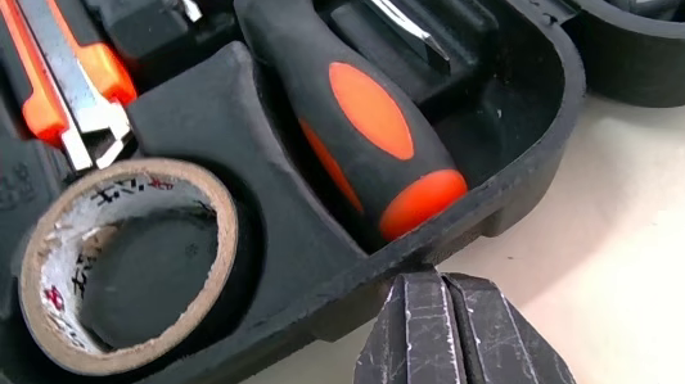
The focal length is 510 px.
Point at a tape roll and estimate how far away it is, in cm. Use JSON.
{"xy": [130, 266], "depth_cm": 12.0}
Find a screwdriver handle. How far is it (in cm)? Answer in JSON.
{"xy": [366, 123], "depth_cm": 11.3}
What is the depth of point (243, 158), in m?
0.119
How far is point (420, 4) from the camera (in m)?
0.142
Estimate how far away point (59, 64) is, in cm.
14.3
